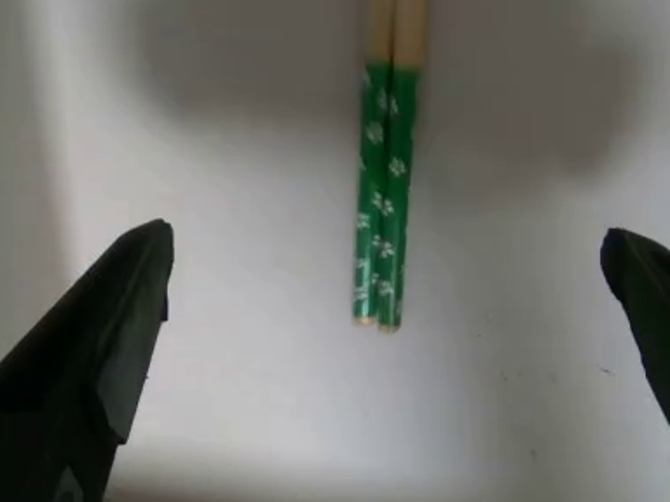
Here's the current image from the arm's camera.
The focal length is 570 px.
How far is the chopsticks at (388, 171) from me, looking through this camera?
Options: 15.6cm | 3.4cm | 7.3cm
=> 15.6cm
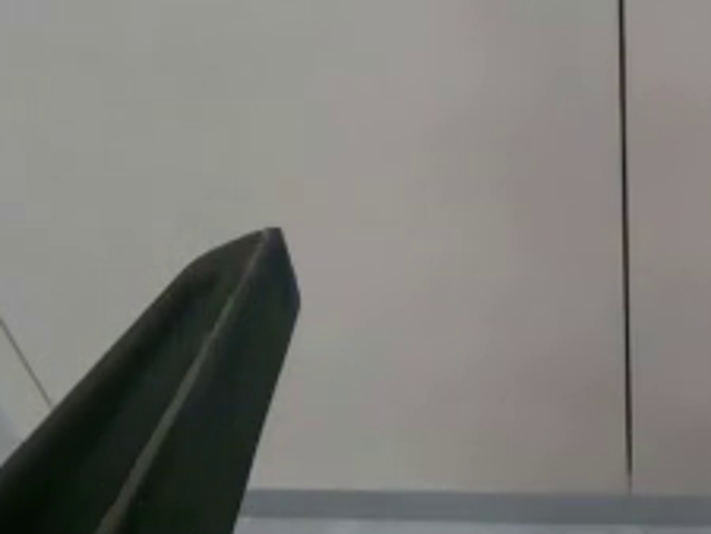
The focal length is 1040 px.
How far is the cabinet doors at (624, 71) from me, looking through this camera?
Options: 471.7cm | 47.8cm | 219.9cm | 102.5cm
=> 47.8cm
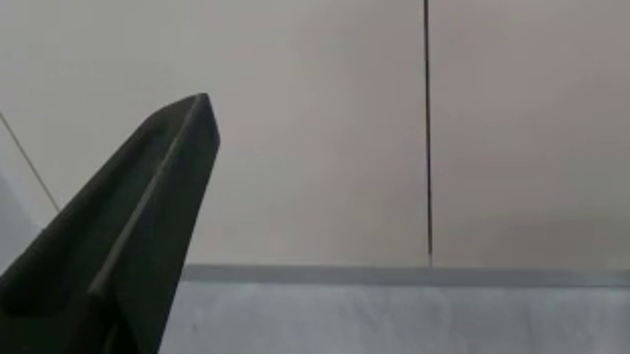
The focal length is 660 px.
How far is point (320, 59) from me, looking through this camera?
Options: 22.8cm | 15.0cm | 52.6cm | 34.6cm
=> 52.6cm
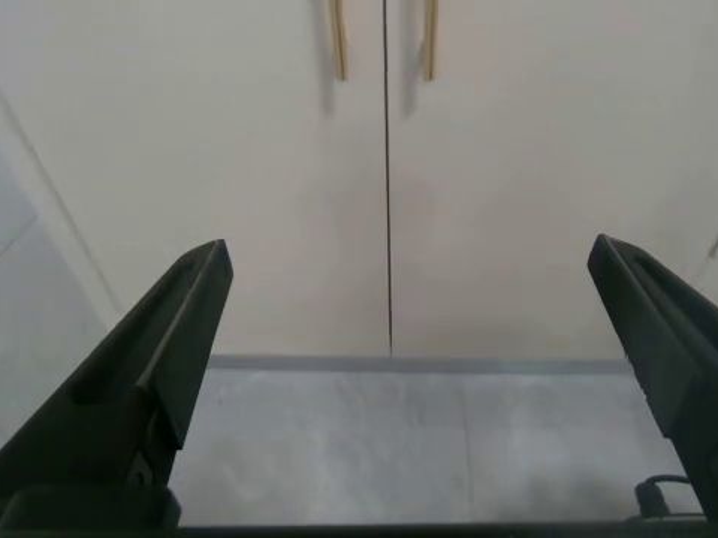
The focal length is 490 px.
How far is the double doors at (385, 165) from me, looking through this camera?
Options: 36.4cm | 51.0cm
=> 51.0cm
